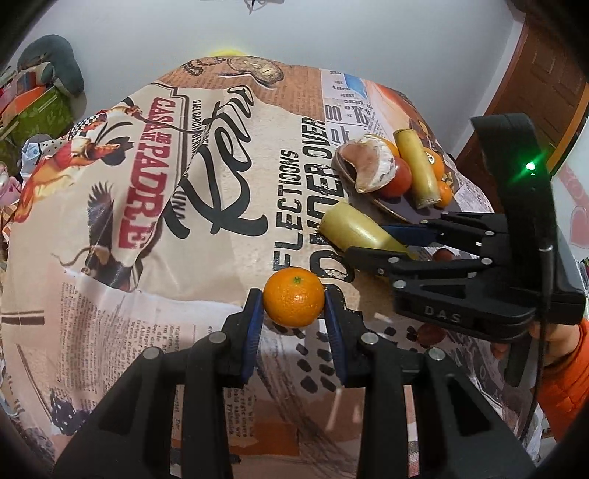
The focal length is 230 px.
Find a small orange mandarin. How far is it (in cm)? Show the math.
Pixel: (293, 297)
Edge pixels: (263, 297), (324, 297)
Size in the image = 324 - 263 = 61 px
Actual size ~ 3.1 cm
Depth = focal length * actual size / size in the image = 230 * 3.1 / 61 = 11.7 cm
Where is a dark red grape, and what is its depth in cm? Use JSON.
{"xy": [444, 254], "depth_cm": 20.2}
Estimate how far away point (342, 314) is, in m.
0.094
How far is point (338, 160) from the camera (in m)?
0.250
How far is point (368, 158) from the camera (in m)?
0.210
